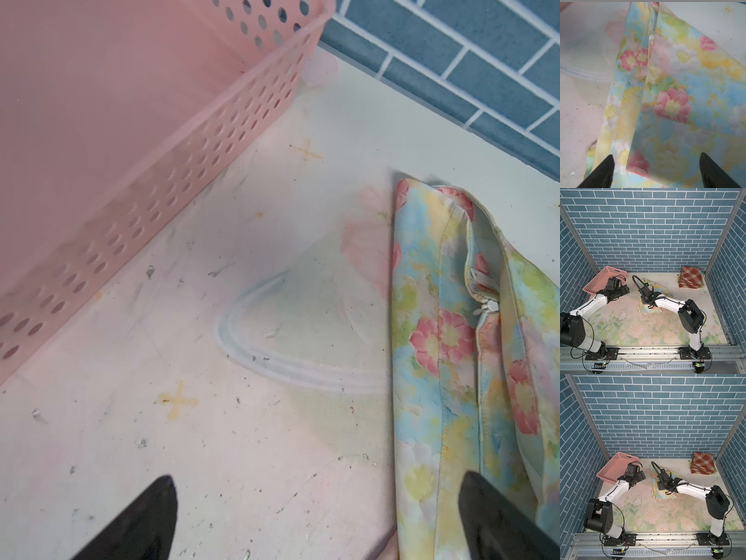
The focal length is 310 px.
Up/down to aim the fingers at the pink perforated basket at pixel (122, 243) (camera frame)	up
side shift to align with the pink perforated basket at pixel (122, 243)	11.2 cm left
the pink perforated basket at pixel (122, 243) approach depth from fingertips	12.0 cm
